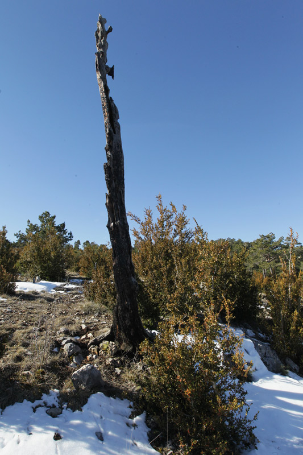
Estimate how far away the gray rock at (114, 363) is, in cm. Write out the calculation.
Edge pixels: (105, 361), (121, 362)
Physical span ≈ 28.0 cm
Apparent span = sqrt((121 - 105)^2 + (362 - 361)^2) = 16 px
Focal length ≈ 220 px
Depth = focal length * physical span / apparent span = 220 * 28.0 / 16 = 385.0 cm
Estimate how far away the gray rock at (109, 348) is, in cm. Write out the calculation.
Edge pixels: (99, 348), (118, 348)
Physical span ≈ 34.8 cm
Apparent span = 118 - 99 = 19 px
Depth = focal length * physical span / apparent span = 220 * 34.8 / 19 = 402.9 cm
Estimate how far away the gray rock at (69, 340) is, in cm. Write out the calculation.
Edge pixels: (61, 343), (78, 341)
Physical span ≈ 33.5 cm
Apparent span = sqrt((78 - 61)^2 + (343 - 341)^2) = 17 px
Depth = focal length * physical span / apparent span = 220 * 33.5 / 17 = 433.5 cm
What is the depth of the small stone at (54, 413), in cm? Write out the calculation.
Edge pixels: (46, 412), (62, 412)
Physical span ≈ 18.7 cm
Apparent span = 62 - 46 = 16 px
Depth = focal length * physical span / apparent span = 220 * 18.7 / 16 = 257.1 cm
